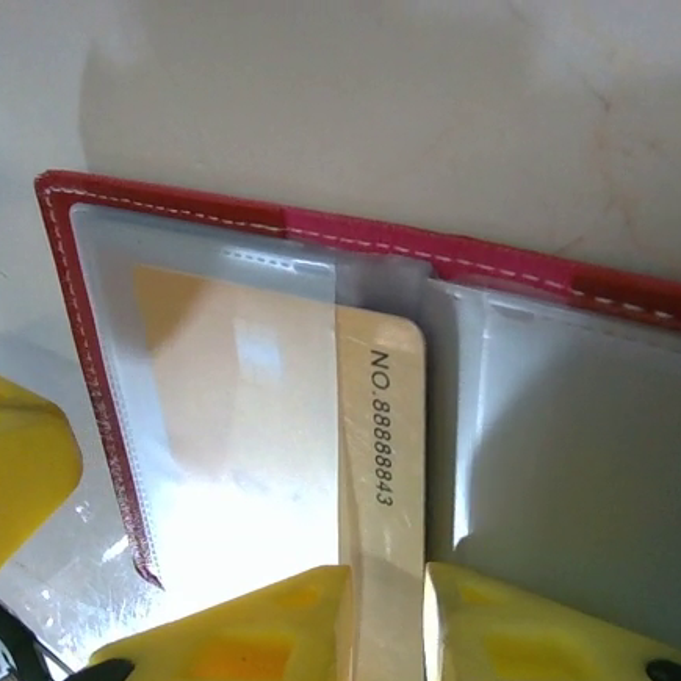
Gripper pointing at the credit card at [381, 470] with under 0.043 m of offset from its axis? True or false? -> true
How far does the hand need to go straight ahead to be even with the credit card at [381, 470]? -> 0.6 cm
